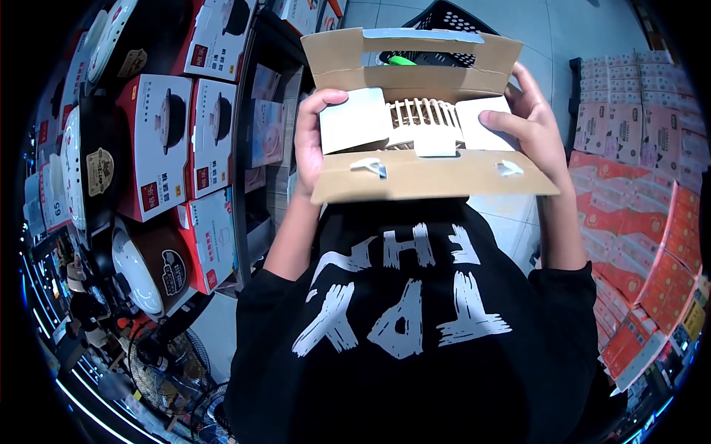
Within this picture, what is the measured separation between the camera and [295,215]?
0.293 m

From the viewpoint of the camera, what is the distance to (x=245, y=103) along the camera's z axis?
437 millimetres

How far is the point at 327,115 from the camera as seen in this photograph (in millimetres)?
201

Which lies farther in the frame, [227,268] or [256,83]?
[256,83]

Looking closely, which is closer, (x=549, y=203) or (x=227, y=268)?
(x=549, y=203)

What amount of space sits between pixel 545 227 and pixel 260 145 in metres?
0.720

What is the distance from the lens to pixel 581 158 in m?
0.938

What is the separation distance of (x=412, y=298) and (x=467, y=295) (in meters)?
0.056

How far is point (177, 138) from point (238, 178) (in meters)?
0.225

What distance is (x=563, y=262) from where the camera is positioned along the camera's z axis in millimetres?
231

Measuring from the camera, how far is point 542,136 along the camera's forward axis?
157 mm

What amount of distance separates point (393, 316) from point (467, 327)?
0.227ft

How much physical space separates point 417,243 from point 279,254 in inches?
7.62

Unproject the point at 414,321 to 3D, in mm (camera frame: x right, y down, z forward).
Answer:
(41, 89, 193)

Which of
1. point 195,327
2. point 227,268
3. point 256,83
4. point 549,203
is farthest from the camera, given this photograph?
point 195,327

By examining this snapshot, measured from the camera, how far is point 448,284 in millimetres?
220

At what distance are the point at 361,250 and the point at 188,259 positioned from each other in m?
0.392

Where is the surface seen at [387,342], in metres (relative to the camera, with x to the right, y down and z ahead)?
(0.016, 0.101, 0.175)

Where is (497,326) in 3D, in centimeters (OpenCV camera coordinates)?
(11.8, 9.4, 16.9)

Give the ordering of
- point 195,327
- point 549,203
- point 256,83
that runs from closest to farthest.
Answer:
1. point 549,203
2. point 256,83
3. point 195,327

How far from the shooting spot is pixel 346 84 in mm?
190

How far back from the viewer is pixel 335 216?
38.9 centimetres
